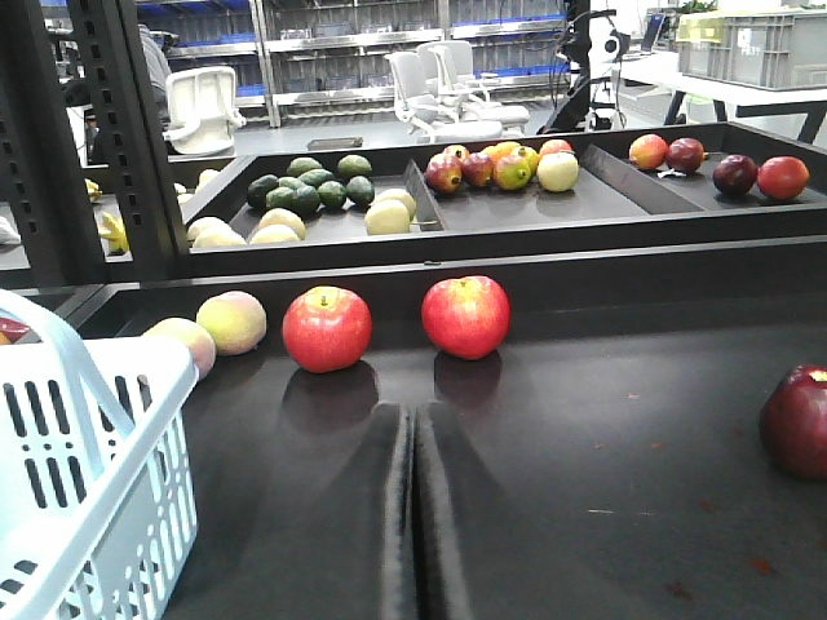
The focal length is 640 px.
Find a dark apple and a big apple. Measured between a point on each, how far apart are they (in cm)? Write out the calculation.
Dark apple: pixel (794, 413), depth ≈ 47.7 cm
Big apple: pixel (328, 323), depth ≈ 67.2 cm
Offset in the image plane ≈ 37.5 cm
Depth offset = 67.2 − 47.7 = 19.5 cm
Straight-line distance = √(offset in the image plane² + depth offset²) = √(37.5² + 19.5²) = 42.3 cm
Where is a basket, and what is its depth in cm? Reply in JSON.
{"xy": [96, 483], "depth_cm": 31.7}
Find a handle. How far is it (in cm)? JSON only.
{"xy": [79, 368], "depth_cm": 31.0}
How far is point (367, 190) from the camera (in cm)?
129.0
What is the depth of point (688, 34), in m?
2.394
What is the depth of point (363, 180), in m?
1.304
